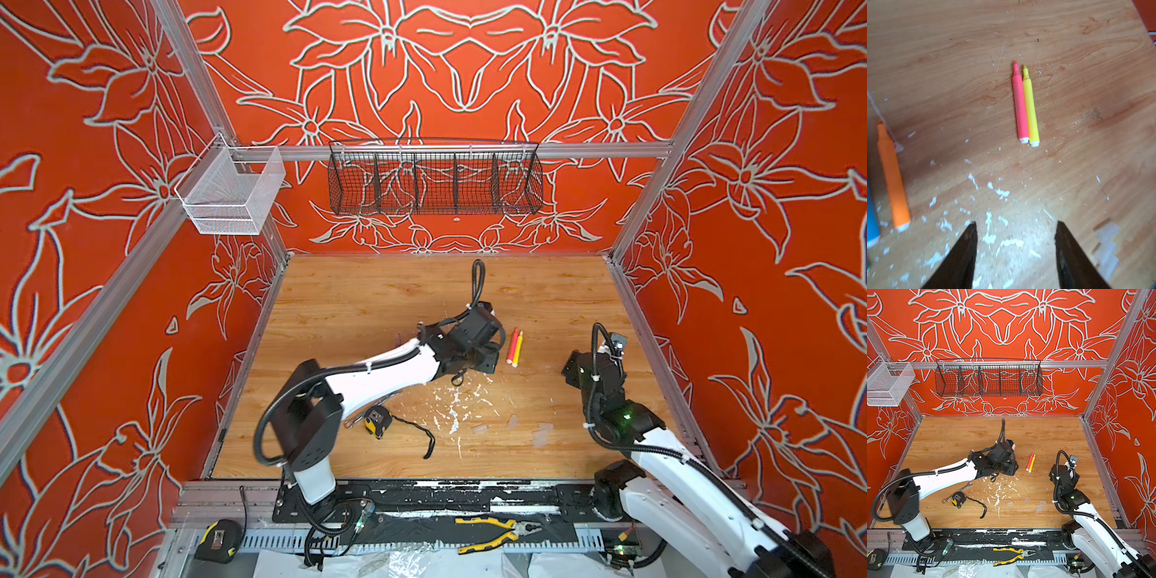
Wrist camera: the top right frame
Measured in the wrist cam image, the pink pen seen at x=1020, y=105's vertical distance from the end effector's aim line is 0.8 in up.
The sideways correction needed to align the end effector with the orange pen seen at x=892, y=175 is 5.4 in to the left.
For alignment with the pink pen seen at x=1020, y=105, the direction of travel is right.
